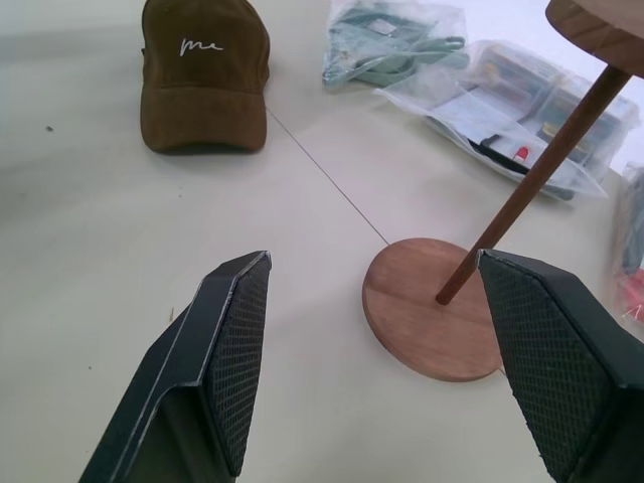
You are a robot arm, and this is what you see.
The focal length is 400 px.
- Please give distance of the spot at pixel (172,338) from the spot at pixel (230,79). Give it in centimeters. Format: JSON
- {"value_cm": 45.1}
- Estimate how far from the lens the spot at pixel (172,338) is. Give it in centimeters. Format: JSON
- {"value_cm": 6.5}
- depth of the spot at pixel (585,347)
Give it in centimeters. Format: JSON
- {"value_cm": 6.1}
